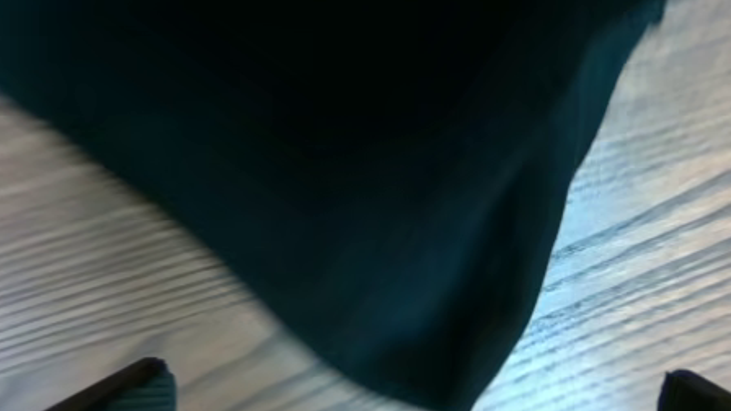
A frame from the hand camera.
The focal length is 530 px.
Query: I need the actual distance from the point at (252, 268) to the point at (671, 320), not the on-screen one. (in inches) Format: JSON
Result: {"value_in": 5.2}
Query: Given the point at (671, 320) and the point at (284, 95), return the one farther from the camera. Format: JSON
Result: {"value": "point at (671, 320)"}
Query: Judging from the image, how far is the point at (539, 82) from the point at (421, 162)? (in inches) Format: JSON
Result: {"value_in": 1.3}
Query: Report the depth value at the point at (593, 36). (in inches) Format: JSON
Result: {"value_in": 4.5}
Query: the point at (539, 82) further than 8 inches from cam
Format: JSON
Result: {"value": false}
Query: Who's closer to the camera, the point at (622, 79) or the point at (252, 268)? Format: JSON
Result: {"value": "point at (622, 79)"}
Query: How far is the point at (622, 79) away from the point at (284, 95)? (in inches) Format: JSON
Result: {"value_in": 3.1}
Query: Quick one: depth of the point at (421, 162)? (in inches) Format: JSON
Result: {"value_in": 5.2}
